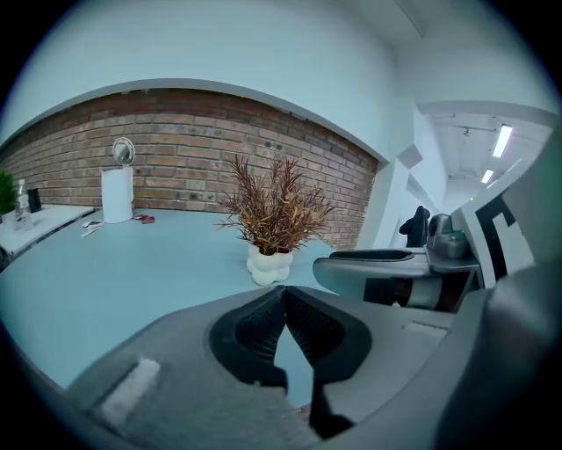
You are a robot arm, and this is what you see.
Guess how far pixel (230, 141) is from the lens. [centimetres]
62.4 cm
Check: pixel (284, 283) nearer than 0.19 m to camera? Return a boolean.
false
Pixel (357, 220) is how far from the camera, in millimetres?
1230 mm
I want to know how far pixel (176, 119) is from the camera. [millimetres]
470 mm
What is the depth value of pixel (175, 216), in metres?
0.532 m
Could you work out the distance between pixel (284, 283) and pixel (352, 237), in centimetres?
122.5 cm
